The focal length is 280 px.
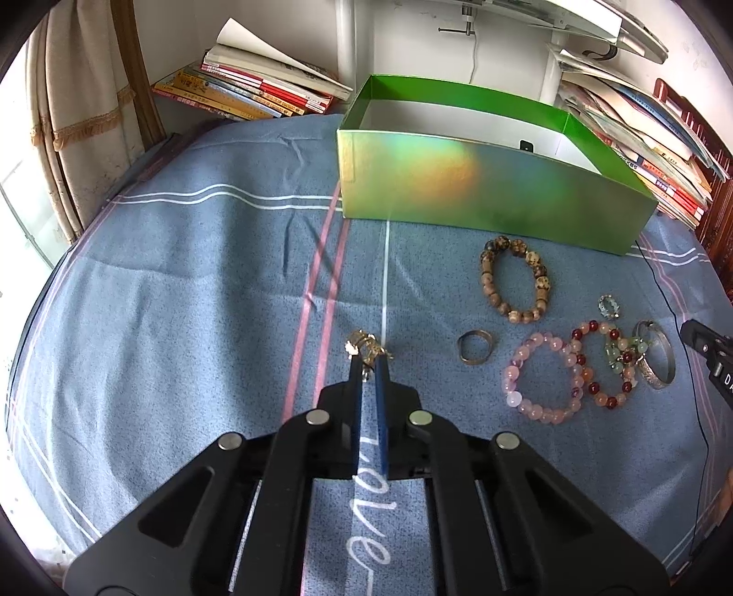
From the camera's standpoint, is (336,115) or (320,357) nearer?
(320,357)

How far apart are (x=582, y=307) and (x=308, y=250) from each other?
20.1cm

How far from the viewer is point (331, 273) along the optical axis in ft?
0.580

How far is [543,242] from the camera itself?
0.195 m

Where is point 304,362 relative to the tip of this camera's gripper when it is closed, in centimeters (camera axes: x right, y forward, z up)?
(-3.2, 1.1, -0.2)

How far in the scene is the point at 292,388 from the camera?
13.3 centimetres

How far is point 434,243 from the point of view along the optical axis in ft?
0.632

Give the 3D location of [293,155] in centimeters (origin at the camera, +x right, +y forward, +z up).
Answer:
(-7.9, 27.4, 14.7)

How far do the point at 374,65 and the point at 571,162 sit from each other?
367 millimetres

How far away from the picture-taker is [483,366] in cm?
13.8

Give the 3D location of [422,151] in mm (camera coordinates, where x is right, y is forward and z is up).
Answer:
(34, 154, 84)

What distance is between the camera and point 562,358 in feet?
0.452

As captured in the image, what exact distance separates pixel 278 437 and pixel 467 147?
0.171m

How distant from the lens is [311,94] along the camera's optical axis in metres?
0.319

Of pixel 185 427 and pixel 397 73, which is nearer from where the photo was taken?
pixel 185 427

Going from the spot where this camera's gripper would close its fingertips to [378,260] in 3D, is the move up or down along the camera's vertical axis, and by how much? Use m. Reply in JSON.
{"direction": "up", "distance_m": 0.055}

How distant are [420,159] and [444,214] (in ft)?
0.159

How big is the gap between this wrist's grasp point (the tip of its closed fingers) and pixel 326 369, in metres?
0.023

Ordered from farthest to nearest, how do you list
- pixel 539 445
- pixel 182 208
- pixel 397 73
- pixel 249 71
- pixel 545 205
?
pixel 397 73
pixel 249 71
pixel 182 208
pixel 545 205
pixel 539 445

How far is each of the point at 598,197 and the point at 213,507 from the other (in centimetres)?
26.0

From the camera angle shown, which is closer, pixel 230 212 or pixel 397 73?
pixel 230 212

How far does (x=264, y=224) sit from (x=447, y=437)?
0.197 meters

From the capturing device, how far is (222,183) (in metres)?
0.239

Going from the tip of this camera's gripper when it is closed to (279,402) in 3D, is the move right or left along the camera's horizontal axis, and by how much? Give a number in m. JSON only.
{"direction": "left", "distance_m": 0.043}

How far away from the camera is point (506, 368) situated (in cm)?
13.4

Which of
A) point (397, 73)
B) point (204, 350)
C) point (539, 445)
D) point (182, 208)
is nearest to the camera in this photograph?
point (539, 445)

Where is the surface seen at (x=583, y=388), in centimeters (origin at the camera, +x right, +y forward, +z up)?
(13.1, 12.5, -5.8)
